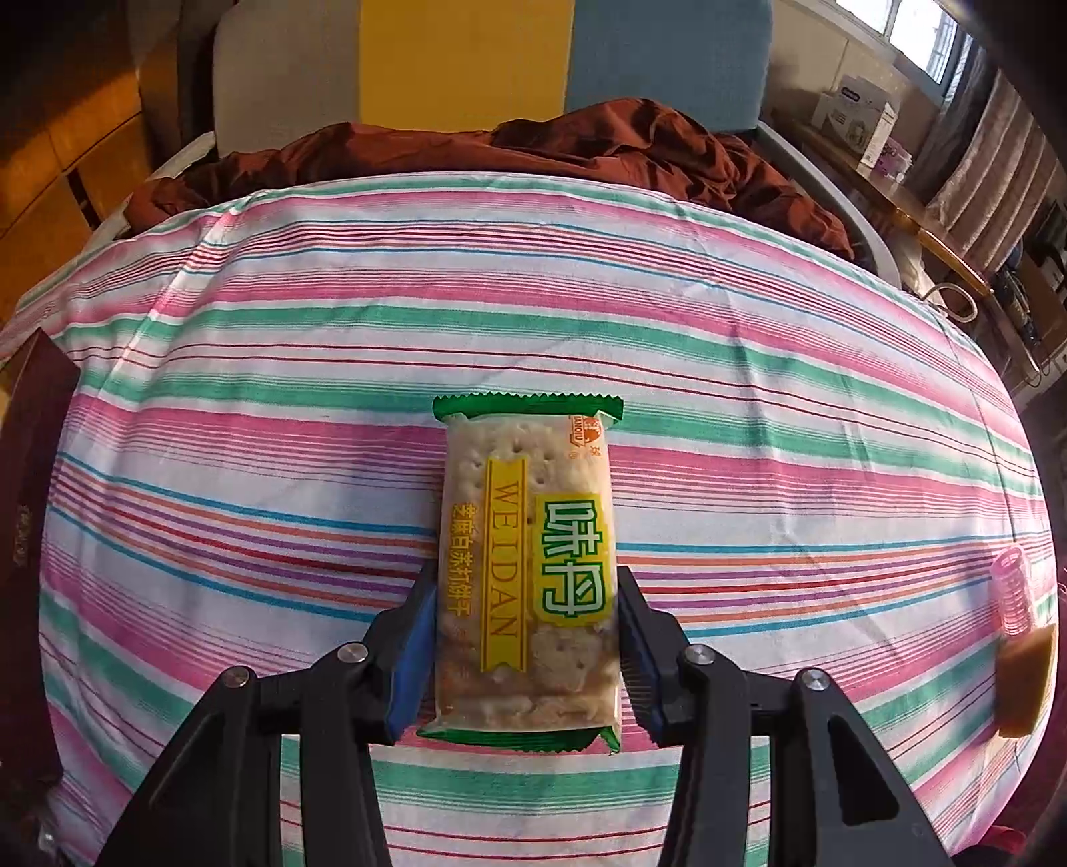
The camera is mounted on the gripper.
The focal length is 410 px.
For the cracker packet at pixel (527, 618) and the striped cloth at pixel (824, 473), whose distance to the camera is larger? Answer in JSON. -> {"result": "striped cloth"}
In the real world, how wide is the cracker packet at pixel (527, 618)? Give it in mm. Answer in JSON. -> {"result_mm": 46}
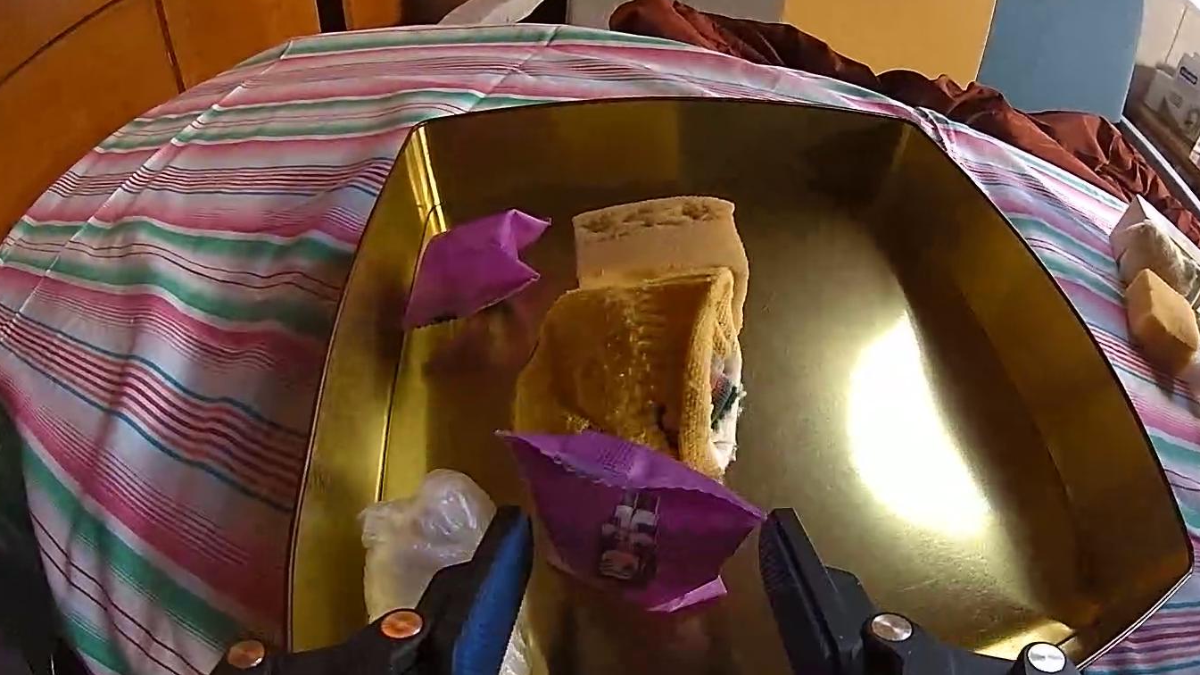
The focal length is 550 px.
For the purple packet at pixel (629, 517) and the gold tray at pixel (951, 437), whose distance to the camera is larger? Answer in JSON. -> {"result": "gold tray"}
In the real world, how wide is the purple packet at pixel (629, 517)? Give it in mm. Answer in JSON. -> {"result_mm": 49}
